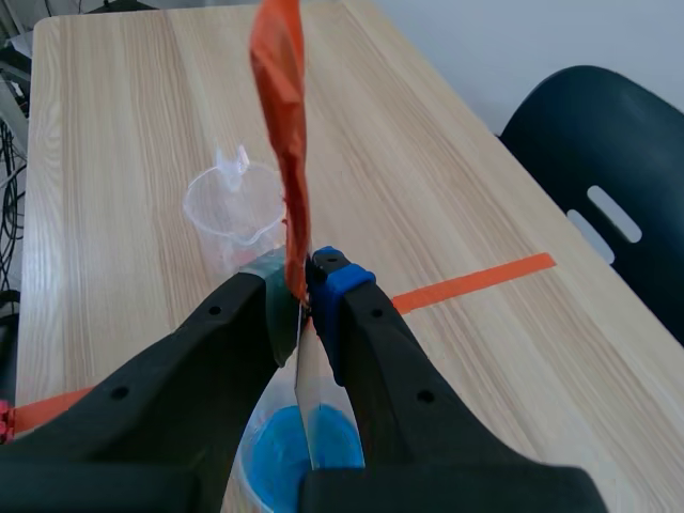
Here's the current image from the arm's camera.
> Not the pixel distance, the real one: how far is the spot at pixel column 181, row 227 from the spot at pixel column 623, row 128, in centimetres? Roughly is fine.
I'd say 62 centimetres.
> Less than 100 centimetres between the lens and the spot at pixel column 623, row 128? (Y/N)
Y.
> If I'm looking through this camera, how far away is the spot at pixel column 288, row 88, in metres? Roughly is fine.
Estimated at 0.07 metres.
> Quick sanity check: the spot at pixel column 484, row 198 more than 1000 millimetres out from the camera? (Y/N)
N.
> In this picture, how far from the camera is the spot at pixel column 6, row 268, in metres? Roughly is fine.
Close to 1.09 metres.
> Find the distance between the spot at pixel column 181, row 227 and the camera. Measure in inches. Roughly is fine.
About 18 inches.
